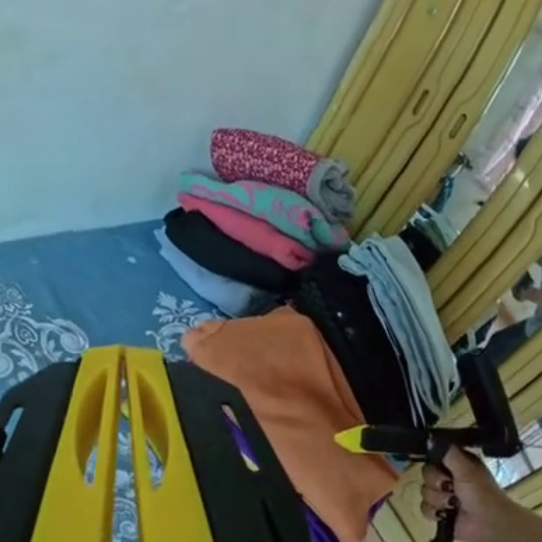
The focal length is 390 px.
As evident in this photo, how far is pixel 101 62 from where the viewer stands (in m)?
0.996

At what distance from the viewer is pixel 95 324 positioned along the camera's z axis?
0.995m

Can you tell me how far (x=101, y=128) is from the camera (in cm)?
114.1

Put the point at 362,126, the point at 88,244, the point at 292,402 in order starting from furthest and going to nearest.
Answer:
1. the point at 362,126
2. the point at 88,244
3. the point at 292,402

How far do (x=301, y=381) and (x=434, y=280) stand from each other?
39.92 inches

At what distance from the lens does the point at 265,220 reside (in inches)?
51.20

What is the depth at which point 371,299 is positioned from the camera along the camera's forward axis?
3.718 ft

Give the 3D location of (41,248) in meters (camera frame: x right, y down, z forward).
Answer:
(-0.723, -0.101, 1.138)

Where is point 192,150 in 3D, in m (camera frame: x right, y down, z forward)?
(-0.277, -0.471, 1.515)

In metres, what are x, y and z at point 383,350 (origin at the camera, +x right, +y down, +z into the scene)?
(0.321, 0.207, 1.115)

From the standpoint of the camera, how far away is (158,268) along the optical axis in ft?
4.443

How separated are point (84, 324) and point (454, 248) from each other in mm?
1433

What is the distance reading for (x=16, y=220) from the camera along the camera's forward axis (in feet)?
3.556

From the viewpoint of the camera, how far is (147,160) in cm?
137.6

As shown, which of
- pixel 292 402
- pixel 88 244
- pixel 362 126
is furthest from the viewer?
pixel 362 126

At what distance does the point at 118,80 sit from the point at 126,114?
0.416ft

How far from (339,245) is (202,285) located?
0.479 metres

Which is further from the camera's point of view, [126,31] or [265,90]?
[265,90]

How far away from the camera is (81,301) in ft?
3.368

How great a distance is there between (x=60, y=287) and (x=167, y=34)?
0.837 m

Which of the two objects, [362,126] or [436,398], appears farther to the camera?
[362,126]

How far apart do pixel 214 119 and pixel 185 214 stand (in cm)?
40.6

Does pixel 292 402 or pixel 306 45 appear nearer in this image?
pixel 292 402
